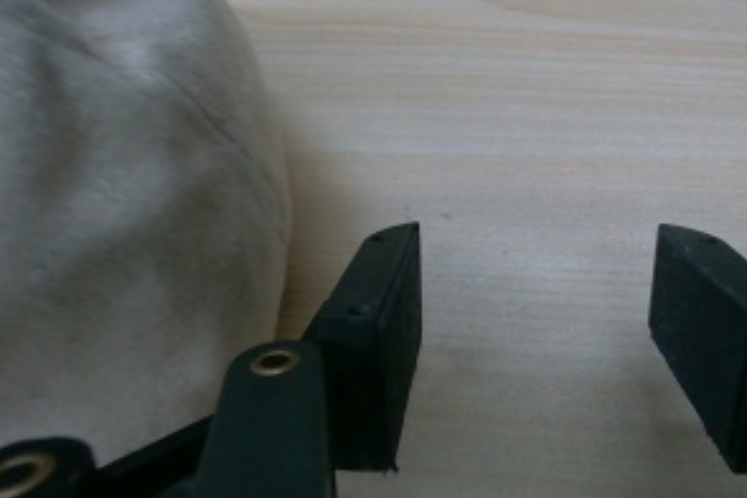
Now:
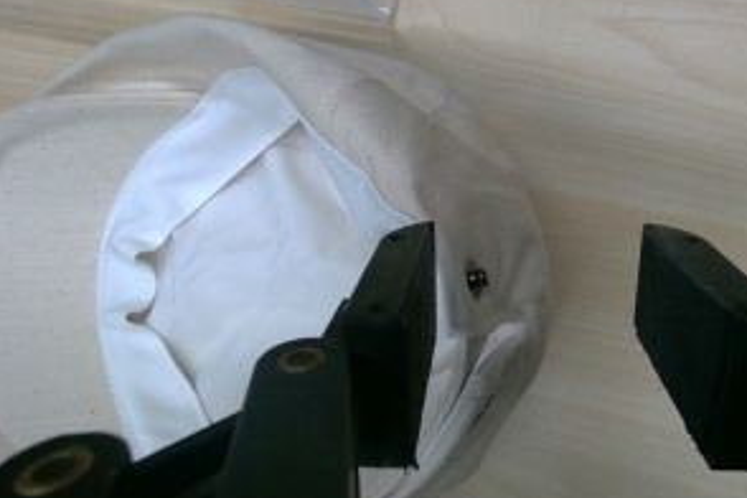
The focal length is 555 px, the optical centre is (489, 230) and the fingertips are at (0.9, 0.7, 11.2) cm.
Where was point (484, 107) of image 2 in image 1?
[267, 73]
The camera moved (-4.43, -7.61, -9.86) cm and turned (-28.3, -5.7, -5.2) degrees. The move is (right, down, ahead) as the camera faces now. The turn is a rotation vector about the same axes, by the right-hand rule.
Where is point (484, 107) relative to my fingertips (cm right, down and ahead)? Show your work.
Match in image 1: (267, 73)
Lens distortion: small
With the camera's turn undone = (267, 73) rotated by (28.3, 5.7, 5.2) degrees = (301, -318)
Shift in y = -318 - 107 = -425 px
Pixels from centre = -318 - 230 = -548 px
Depth = (focal length * move down - pixels from centre * move ahead) / shift = (555 * (-7.61) - (-548) * (-9.86)) / (-425) = (-4223.55 - 5403.28) / (-425) = -9626.83 / (-425) = 22.7 cm
Right of the camera = (x - centre x) * depth / focal length = (484 - 489) * 22.7 / 555 = -0.2 cm
Down from the camera = (y - centre y) * depth / focal length = (107 - 230) * 22.7 / 555 = -5.0 cm
Offset = (right, down, depth) - fingertips = (-0.2, -5.0, 22.7) - (0.9, 0.7, 11.2) = (-1.1, -5.7, 11.5) cm
Would closing now pinch that exact spot? no
